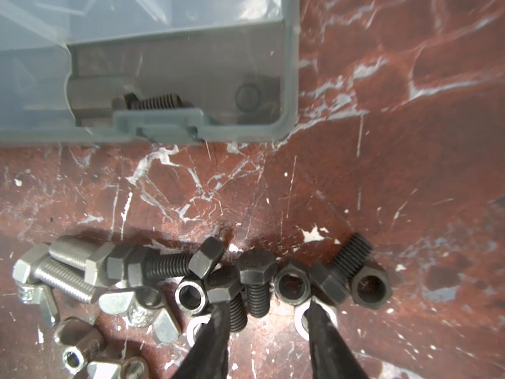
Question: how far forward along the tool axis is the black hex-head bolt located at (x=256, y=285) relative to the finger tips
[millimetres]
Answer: 23 millimetres.

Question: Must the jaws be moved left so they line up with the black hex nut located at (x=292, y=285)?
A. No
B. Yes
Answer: A

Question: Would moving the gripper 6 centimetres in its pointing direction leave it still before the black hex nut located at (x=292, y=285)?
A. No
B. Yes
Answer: A

